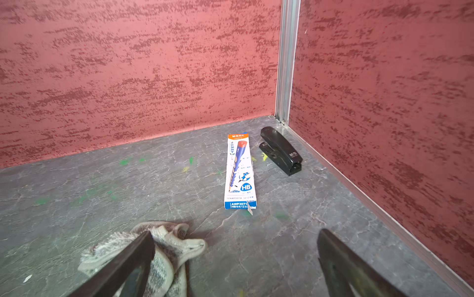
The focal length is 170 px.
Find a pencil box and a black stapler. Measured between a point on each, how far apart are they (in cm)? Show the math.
Pencil box: at (239, 172), depth ~ 30.4 cm
Black stapler: at (281, 150), depth ~ 32.1 cm
Difference across the image ~ 8.8 cm
Depth difference = 32.1 - 30.4 = 1.7 cm
Total distance = sqrt(difference across the image**2 + depth difference**2) = sqrt(8.8**2 + 1.7**2) = 9.0 cm
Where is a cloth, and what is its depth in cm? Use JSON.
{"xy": [164, 254], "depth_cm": 18.1}
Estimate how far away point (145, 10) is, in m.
0.350
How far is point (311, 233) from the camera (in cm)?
22.2
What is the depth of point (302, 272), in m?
0.189
